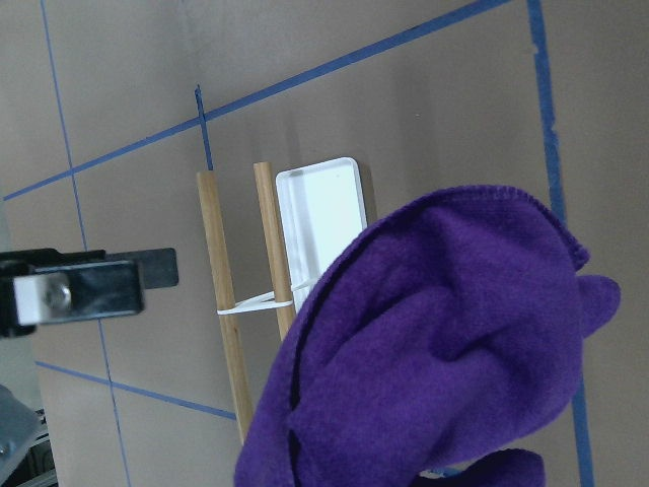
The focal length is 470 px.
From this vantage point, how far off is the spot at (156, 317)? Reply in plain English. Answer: 75.3 cm.
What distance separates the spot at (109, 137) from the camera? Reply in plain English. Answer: Depth: 76.0 cm.
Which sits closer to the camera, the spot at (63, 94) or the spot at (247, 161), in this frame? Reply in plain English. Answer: Pretty sure it's the spot at (247, 161).
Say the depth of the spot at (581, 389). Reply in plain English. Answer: About 35.8 cm.
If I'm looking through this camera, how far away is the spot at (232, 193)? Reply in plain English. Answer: Around 58.6 cm.
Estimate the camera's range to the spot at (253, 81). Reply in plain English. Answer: 53.2 cm from the camera.
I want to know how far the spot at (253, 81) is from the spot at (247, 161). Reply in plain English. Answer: My estimate is 9.1 cm.
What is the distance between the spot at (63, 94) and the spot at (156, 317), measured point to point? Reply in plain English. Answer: About 44.2 cm, straight-line.
